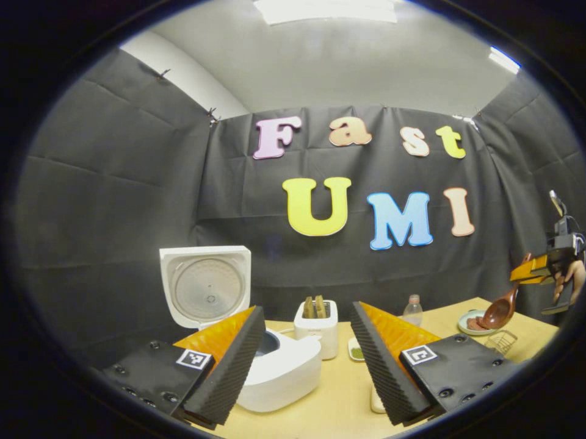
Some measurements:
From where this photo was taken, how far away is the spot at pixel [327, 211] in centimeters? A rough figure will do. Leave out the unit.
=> 99
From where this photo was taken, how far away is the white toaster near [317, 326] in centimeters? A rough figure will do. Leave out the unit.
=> 49
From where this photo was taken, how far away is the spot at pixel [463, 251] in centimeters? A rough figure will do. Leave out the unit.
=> 77
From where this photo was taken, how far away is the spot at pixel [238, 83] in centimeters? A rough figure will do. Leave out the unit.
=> 225
